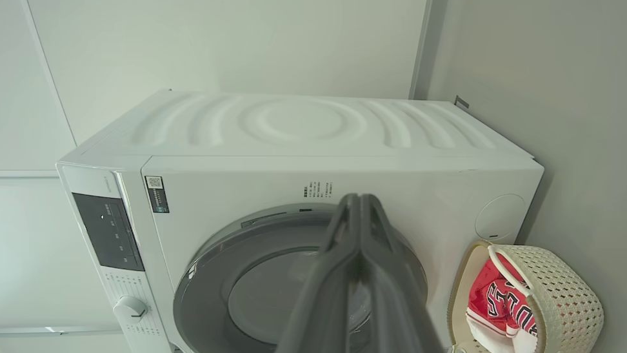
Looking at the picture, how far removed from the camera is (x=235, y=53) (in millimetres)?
1029

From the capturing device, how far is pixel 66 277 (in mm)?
1350

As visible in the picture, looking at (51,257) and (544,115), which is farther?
(51,257)

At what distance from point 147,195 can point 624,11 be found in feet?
2.576

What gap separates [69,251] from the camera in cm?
129.5

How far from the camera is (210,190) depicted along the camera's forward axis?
1.691ft

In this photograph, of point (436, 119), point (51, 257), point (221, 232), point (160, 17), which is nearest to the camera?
point (221, 232)

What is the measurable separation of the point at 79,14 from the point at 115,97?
237 millimetres

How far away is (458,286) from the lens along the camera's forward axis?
61.1 cm

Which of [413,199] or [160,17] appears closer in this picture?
[413,199]

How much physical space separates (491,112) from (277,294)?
690 mm

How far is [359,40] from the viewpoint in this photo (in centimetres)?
102.4

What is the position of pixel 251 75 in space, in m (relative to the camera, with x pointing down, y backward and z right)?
(-0.319, -1.062, -0.198)

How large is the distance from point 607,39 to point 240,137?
64.3cm

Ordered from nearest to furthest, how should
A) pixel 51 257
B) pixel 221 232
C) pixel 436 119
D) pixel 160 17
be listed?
1. pixel 221 232
2. pixel 436 119
3. pixel 160 17
4. pixel 51 257

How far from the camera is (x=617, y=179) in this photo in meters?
0.426

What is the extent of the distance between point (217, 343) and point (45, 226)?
3.426 ft

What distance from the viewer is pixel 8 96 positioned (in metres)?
1.044

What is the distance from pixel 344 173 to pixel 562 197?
0.411m

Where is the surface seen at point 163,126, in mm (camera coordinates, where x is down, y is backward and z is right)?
(-95, -654, -290)

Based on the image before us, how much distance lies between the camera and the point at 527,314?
47.2 centimetres

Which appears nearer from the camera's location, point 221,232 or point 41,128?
point 221,232

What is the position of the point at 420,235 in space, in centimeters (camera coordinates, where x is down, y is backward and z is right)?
(11.2, -57.5, 20.1)
